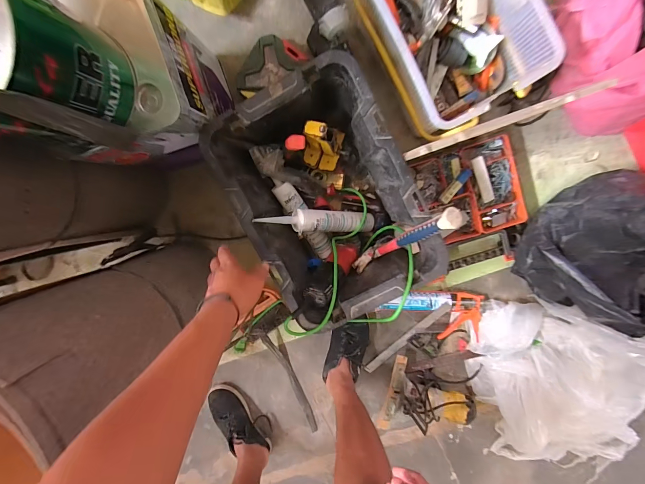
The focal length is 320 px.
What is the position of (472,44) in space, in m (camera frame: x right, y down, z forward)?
(0.317, -0.417, 0.671)

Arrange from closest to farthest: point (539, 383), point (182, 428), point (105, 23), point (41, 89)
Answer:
point (182, 428)
point (41, 89)
point (105, 23)
point (539, 383)

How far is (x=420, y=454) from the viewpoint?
95.1 centimetres

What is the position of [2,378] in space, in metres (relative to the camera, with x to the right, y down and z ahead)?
(-0.309, 0.131, 0.306)

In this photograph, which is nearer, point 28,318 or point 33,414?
point 33,414

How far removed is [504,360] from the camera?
32.04 inches

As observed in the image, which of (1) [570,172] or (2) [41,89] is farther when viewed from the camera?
(1) [570,172]

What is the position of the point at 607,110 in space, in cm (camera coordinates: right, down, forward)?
(61.6, -28.3, 68.7)

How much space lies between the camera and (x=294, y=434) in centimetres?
95.9

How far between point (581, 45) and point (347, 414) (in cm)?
91.1

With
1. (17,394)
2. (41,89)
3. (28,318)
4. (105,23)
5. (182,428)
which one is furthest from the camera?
(105,23)

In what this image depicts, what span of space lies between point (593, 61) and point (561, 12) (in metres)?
0.124

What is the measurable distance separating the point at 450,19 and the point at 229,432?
115.4cm

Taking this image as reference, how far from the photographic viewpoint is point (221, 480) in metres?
0.986

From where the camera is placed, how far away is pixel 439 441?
95.0 cm

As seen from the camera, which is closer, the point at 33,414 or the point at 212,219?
the point at 33,414

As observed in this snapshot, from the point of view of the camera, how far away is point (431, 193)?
77.5 cm

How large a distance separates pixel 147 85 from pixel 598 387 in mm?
1087

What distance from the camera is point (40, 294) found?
44.2 cm

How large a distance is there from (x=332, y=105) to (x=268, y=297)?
52.9cm

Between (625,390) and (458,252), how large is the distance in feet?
1.591

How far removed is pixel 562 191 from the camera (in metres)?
0.780

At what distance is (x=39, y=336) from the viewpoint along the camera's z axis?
1.198ft
